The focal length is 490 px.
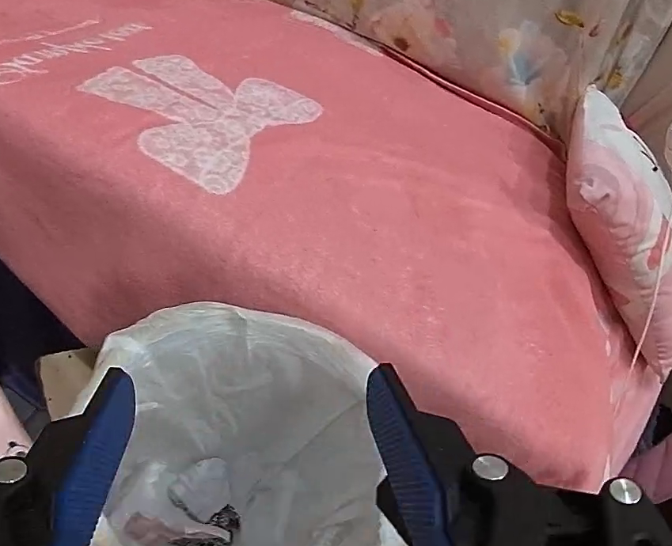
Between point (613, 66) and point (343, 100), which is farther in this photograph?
point (613, 66)

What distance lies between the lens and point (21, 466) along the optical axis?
0.074 meters

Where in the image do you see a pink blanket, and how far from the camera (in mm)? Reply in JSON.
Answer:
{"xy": [325, 223], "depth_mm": 454}

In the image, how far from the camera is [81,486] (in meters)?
0.080

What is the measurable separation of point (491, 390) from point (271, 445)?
0.719ft

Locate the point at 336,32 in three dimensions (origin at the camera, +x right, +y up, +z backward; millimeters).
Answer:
(14, 477, -893)

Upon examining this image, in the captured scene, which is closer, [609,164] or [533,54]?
[609,164]

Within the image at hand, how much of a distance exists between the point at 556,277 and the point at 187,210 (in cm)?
44.7

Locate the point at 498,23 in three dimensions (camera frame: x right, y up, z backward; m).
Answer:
(0.322, 0.453, -0.792)

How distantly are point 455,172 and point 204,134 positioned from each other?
0.342 metres

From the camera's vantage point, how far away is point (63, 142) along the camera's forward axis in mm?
384

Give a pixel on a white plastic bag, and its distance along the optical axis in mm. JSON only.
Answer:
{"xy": [214, 322], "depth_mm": 360}

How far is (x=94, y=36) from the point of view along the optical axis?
1.737 feet

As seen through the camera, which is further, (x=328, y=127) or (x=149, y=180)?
(x=328, y=127)

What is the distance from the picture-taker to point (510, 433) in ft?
1.318

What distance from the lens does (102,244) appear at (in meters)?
0.421

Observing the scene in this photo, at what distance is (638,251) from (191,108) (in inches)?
23.99

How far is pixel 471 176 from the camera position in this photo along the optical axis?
2.133ft

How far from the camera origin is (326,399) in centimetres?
40.9
